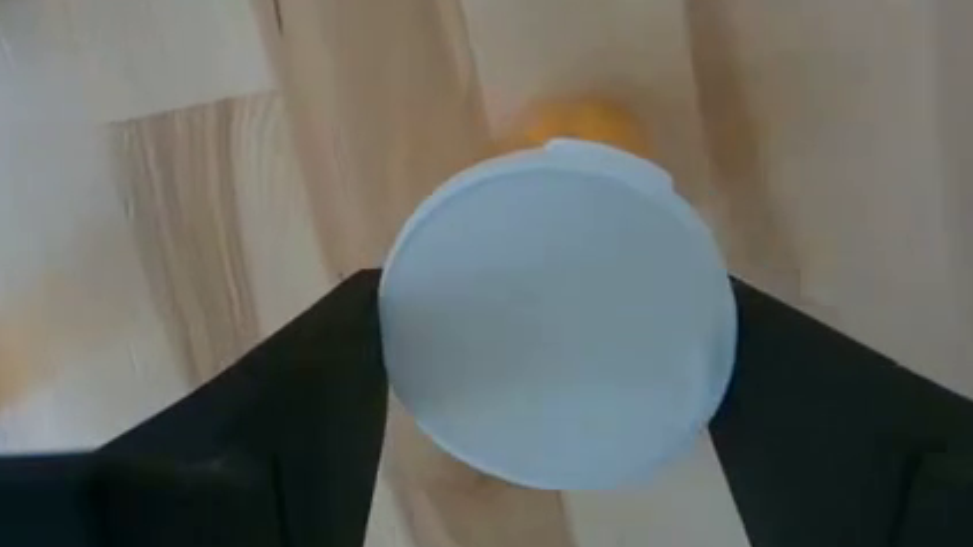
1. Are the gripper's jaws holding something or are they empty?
The jaws are holding something between them.
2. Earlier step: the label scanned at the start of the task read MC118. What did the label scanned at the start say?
MC118
3. How wide does the hand have to open to take the white cap at (560,350) (millimetres)? Answer in a sentence.
The width of the white cap at (560,350) is 45 millimeters.
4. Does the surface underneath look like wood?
Yes, it does.
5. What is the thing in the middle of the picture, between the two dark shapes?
A round, whitish lid or cap
6. how far away is the white cap at (560,350) from the camera in this shot
In millimetres, please. Answer in a sentence.
From the viewpoint of this photo, the white cap at (560,350) is 93 millimeters away.
